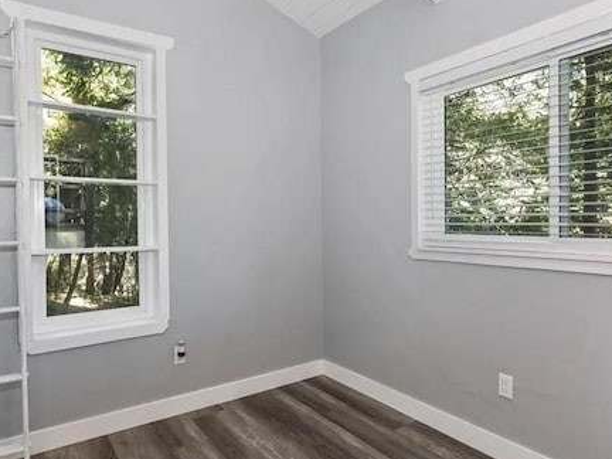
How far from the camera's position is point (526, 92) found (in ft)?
7.08

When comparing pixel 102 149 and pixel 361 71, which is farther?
pixel 361 71

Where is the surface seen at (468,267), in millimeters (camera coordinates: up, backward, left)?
(-200, -2348, -862)

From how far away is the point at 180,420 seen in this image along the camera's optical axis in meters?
2.60

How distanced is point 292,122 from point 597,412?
2.43 meters

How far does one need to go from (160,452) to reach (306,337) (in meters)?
1.34

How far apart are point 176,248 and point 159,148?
62 cm

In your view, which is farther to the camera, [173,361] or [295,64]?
[295,64]

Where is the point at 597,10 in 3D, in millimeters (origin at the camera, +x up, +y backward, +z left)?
(888, -1797, -1177)

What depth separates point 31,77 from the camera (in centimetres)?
227

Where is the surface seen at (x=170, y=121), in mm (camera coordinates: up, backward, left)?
(661, -2618, 829)

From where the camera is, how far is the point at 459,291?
239 cm

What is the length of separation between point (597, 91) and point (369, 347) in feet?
6.34

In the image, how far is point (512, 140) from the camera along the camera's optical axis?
2236mm

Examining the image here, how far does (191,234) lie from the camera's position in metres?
2.72

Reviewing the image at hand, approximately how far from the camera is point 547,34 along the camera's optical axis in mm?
1963

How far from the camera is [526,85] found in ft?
7.08

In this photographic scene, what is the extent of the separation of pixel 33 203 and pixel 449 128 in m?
2.37

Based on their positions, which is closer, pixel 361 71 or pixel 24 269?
pixel 24 269

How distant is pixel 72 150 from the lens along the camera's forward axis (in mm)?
2409

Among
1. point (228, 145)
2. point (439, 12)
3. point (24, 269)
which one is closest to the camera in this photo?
point (24, 269)

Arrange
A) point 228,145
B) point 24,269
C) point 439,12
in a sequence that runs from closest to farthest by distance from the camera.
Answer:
point 24,269, point 439,12, point 228,145

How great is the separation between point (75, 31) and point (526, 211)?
255cm
